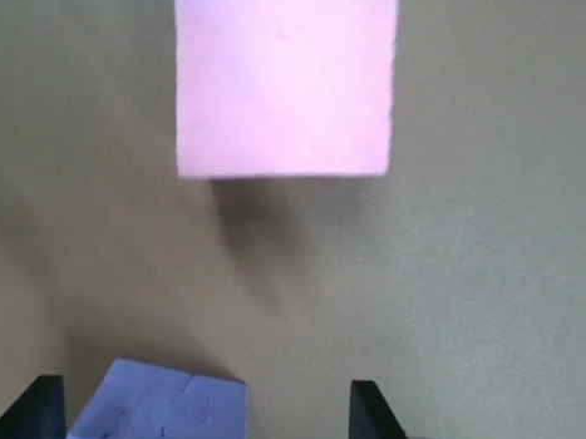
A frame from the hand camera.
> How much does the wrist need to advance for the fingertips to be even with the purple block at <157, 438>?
Approximately 9 millimetres.
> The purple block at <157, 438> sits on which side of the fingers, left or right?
Left.
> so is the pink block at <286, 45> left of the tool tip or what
No.
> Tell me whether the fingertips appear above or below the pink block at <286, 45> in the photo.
Below.
